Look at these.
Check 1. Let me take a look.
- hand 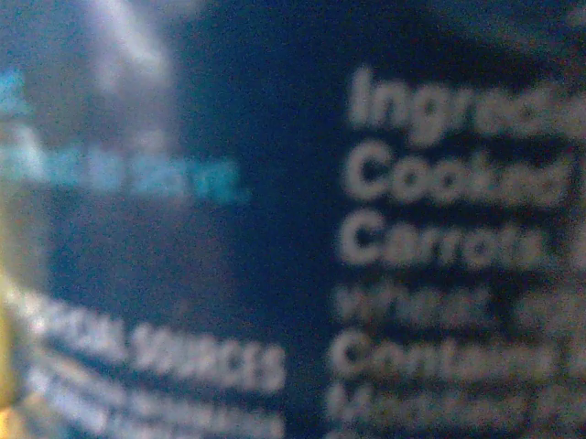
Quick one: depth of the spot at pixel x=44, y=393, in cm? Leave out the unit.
5.3
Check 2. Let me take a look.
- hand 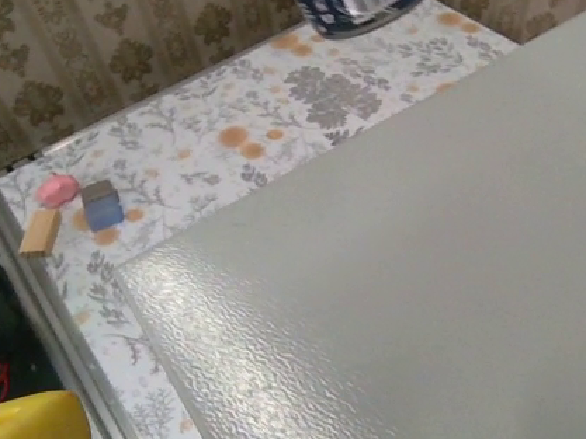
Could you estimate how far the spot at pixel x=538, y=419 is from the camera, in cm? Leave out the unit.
13.8
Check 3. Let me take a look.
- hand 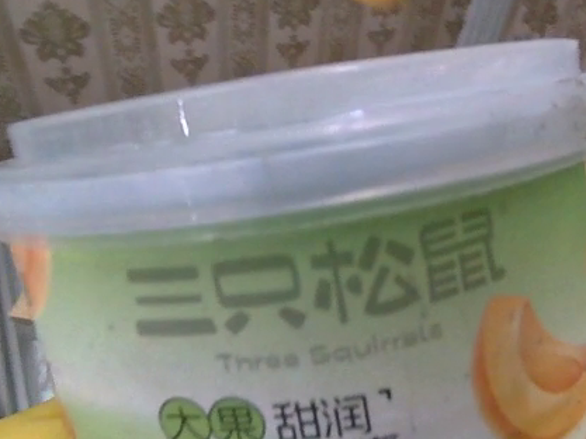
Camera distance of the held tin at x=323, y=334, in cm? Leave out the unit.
4.4
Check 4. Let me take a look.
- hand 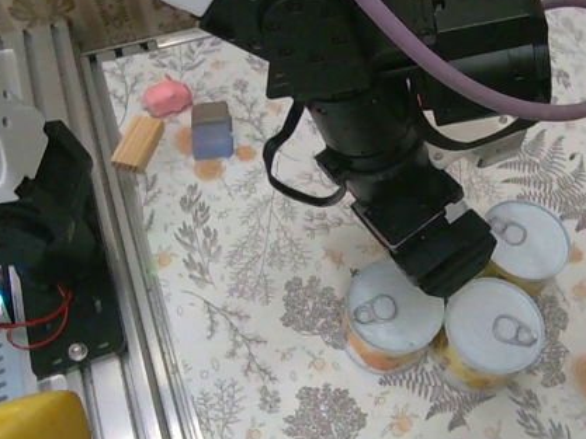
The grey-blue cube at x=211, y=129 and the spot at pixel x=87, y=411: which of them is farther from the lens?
grey-blue cube at x=211, y=129
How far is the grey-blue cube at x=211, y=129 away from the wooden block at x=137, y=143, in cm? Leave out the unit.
7.3
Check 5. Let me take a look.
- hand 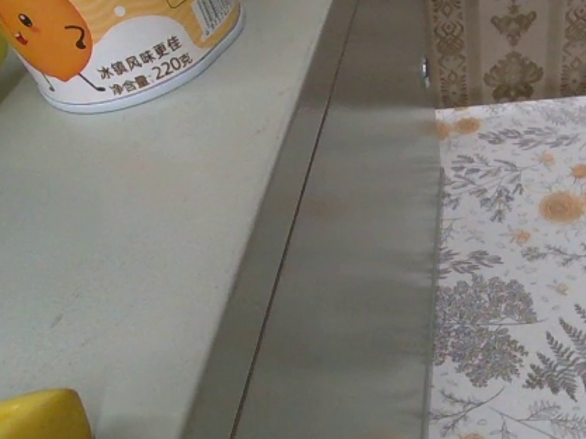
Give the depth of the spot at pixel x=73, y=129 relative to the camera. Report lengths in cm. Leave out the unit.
17.2
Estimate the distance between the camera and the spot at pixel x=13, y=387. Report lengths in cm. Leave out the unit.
11.4
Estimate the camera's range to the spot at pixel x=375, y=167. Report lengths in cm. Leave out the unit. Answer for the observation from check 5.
25.3
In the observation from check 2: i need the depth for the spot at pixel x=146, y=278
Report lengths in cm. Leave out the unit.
18.3
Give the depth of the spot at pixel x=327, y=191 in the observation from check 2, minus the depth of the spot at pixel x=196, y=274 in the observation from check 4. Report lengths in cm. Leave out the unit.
-29.8
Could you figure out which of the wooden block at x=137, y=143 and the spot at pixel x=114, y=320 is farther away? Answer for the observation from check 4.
wooden block at x=137, y=143
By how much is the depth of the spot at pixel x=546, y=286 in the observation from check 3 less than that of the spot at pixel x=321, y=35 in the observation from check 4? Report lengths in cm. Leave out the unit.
17.2
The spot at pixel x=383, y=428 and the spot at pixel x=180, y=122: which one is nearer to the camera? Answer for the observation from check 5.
spot at pixel x=180, y=122
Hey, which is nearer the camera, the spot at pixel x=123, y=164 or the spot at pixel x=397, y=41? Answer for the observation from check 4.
spot at pixel x=397, y=41
